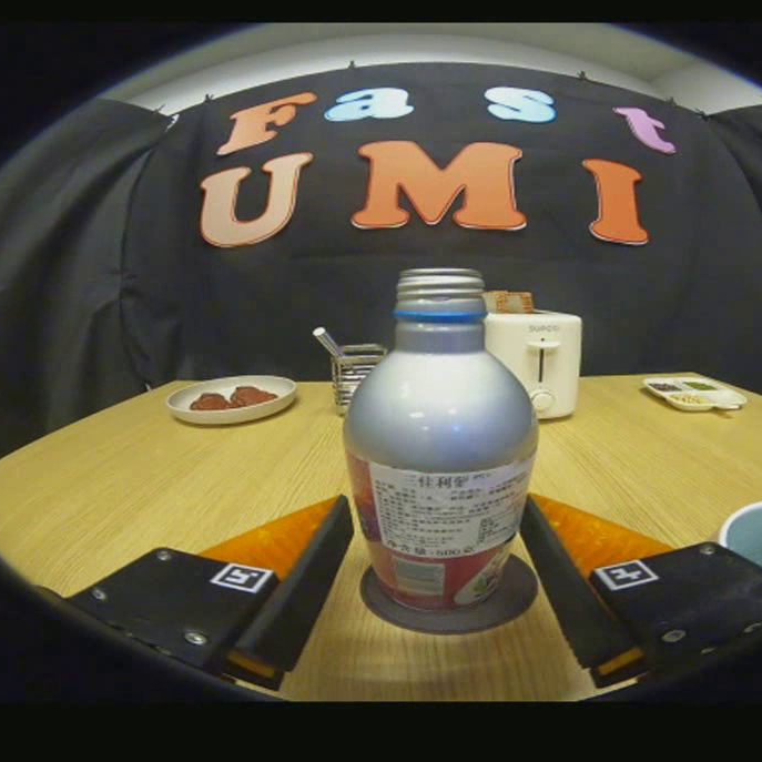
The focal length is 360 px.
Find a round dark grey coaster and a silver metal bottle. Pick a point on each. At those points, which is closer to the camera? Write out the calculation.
Round dark grey coaster: pixel (449, 608), depth ~ 13.0 cm
Silver metal bottle: pixel (440, 439), depth ~ 9.8 cm
Depths: 9.8 < 13.0
Answer: silver metal bottle
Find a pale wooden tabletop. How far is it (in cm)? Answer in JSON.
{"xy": [129, 485], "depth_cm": 23.8}
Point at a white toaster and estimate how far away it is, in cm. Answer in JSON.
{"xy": [537, 361], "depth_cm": 36.8}
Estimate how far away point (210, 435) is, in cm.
37.0
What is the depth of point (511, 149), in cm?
57.4
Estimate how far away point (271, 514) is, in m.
0.230
